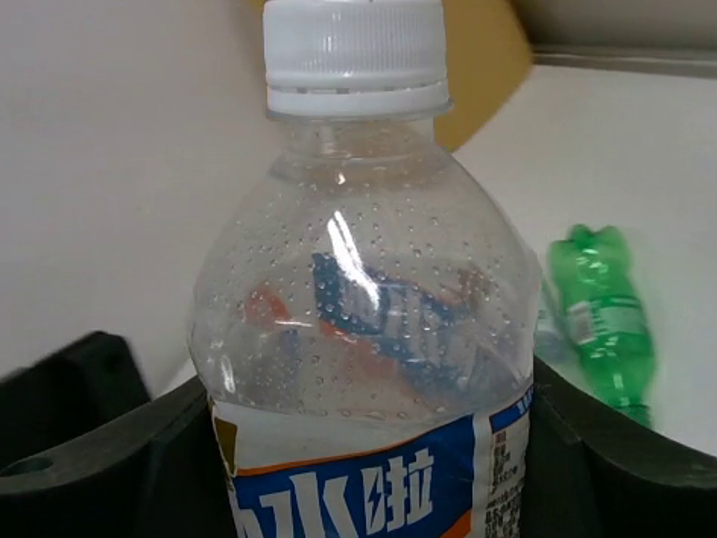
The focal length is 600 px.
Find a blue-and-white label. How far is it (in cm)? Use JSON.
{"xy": [369, 511], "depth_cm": 9.0}
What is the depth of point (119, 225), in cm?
72.8
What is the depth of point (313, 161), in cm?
10.5
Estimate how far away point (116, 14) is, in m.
0.661
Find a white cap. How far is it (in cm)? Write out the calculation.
Location: (356, 47)
Endpoints: (265, 60), (446, 53)
Apparent size = √((446 − 265)² + (60 − 53)²) = 181 px
True size ≈ 3.0 cm
Depth = focal length × true size ÷ apparent size = 600 × 3.0 ÷ 181 = 9.9 cm
